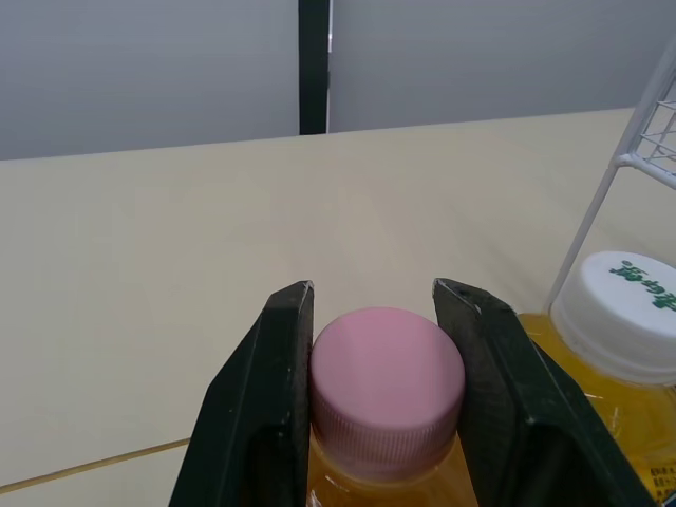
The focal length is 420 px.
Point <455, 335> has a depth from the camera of 8.4 cm.
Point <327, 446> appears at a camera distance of 7.7 cm.
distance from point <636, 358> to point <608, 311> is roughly 1.1 cm
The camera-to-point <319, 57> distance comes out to 63.5 cm.
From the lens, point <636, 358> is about 8.0 cm away.
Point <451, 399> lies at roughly 7.2 cm from the camera.
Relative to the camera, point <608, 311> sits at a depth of 8.0 cm.
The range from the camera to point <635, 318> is 7.8 cm.
